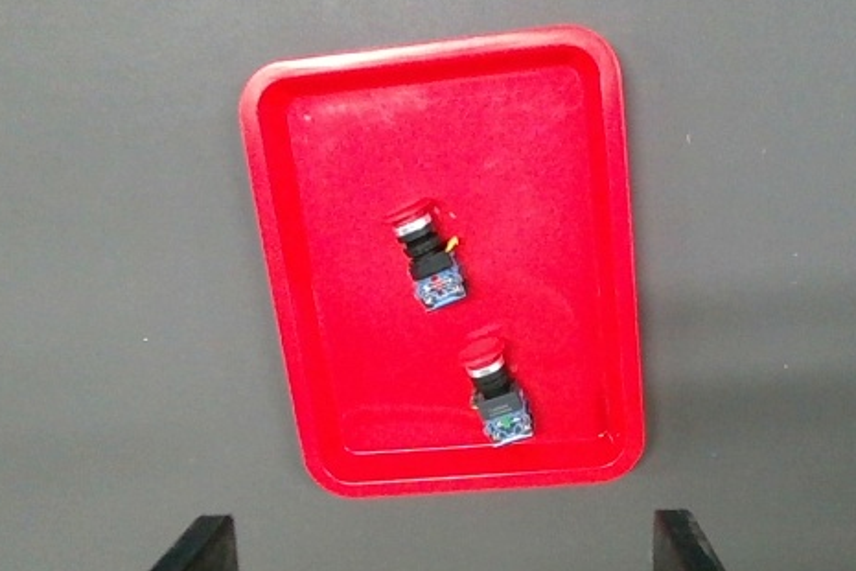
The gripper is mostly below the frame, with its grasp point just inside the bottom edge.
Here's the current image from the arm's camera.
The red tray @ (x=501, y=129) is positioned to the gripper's right.
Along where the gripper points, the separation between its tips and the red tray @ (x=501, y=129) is 0.361 meters.
